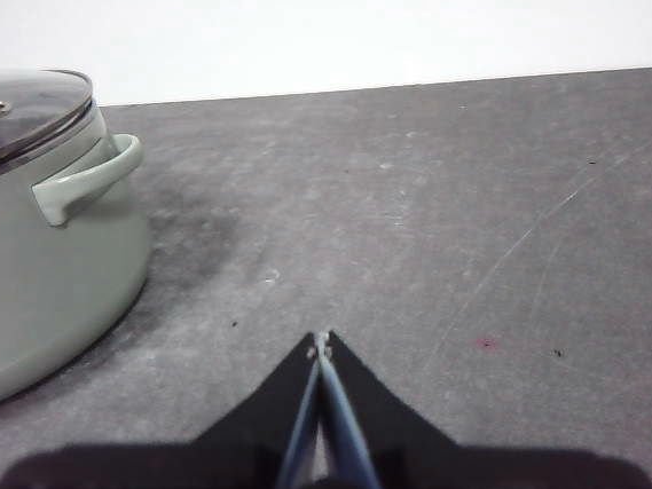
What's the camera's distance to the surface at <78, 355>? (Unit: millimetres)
335 millimetres

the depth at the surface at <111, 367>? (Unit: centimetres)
32.2 centimetres

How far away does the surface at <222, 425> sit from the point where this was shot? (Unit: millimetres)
83 millimetres

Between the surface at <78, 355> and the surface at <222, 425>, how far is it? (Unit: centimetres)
29.4 centimetres

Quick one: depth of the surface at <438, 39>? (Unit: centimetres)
70.2 centimetres

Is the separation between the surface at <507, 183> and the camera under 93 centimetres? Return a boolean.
True

